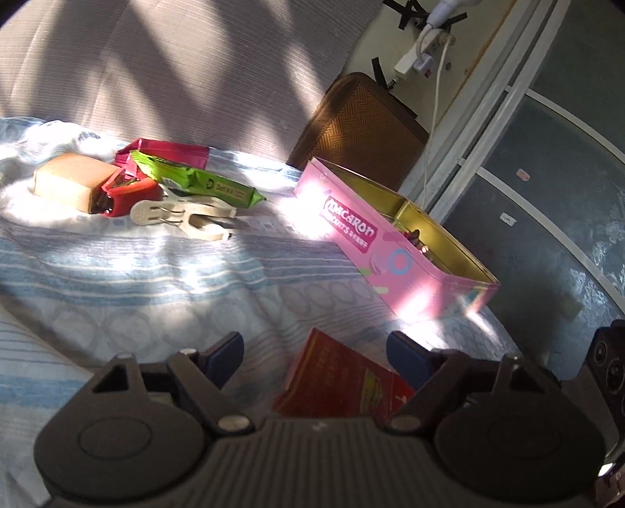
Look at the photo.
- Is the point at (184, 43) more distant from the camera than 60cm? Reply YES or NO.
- NO
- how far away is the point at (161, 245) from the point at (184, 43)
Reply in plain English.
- It's about 29.2cm.
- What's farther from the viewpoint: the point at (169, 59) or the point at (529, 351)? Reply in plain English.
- The point at (529, 351) lies farther out.
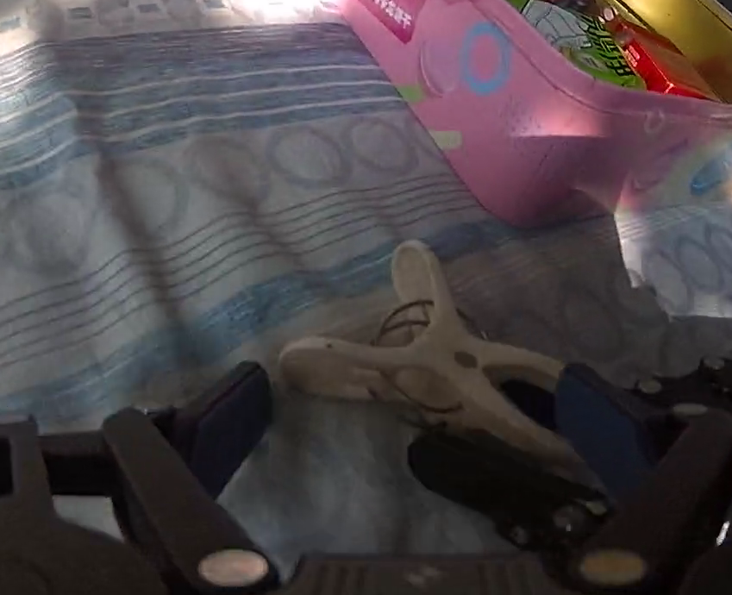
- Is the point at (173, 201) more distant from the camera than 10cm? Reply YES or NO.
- YES
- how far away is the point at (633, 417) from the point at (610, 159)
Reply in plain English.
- It's about 15.5cm.
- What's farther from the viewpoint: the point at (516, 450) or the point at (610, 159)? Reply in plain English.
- The point at (610, 159) lies farther out.
